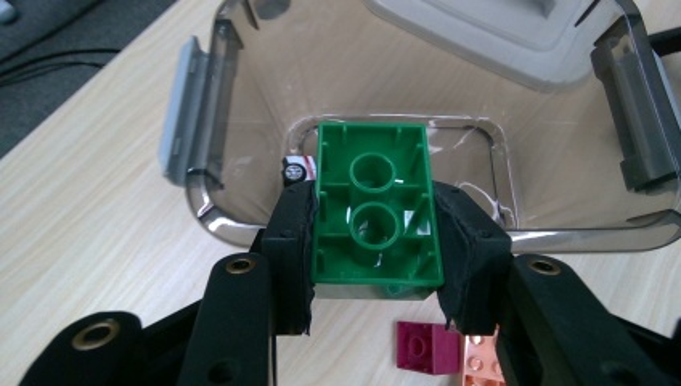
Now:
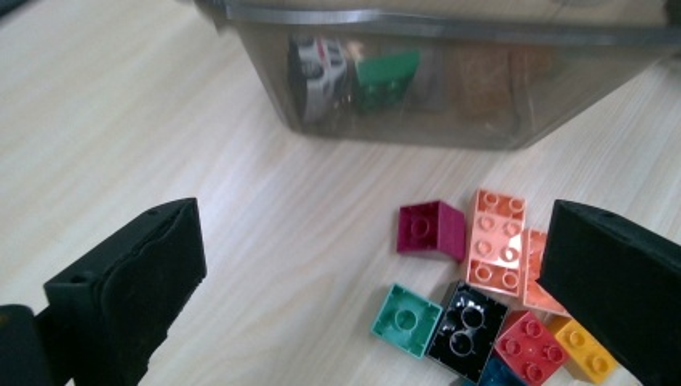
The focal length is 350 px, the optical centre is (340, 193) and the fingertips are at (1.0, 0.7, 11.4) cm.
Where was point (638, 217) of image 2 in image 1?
[619, 309]
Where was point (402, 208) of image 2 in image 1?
[399, 323]
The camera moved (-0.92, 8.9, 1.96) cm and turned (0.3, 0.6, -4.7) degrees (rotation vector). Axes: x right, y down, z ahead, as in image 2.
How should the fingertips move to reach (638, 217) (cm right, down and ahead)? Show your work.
Match in image 1: (619, 309)
Lens distortion: small
With the camera's turn undone = (619, 309) rotated by (-0.3, -0.6, 4.7) degrees = (603, 332)
Parallax in y = 332 - 217 = 115 px
Pixels from centre = 332 - 193 = 139 px
Depth = (focal length * move down - pixels from centre * move ahead) / parallax = (350 * 8.9 - 139 * 1.96) / 115 = (3115 - 272.44) / 115 = 2842.56 / 115 = 24.7 cm
Right of the camera ~ 21.3 cm
Down from the camera ~ 1.8 cm
Offset = (right, down, depth) - fingertips = (21.3, 1.8, 24.7) - (1.0, 0.7, 11.4) = (20.3, 1.1, 13.3) cm
Would closing now pinch that exact spot? no
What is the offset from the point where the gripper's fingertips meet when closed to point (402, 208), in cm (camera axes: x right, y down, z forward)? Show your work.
Match in image 1: (399, 323)
Lens distortion: small
With the camera's turn undone = (399, 323) rotated by (-0.3, -0.6, 4.7) degrees = (384, 329)
Parallax in y = 329 - 208 = 121 px
Pixels from centre = 329 - 193 = 136 px
Depth = (focal length * move down - pixels from centre * move ahead) / parallax = (350 * 8.9 - 136 * 1.96) / 121 = (3115 - 266.56) / 121 = 2848.44 / 121 = 23.5 cm
Right of the camera = (x - centre x) * depth / focal length = (402 - 340) * 23.5 / 350 = 4.2 cm
Down from the camera = (y - centre y) * depth / focal length = (208 - 193) * 23.5 / 350 = 1.0 cm
Offset = (right, down, depth) - fingertips = (4.2, 1.0, 23.5) - (1.0, 0.7, 11.4) = (3.2, 0.3, 12.1) cm
Would closing now pinch that exact spot? no
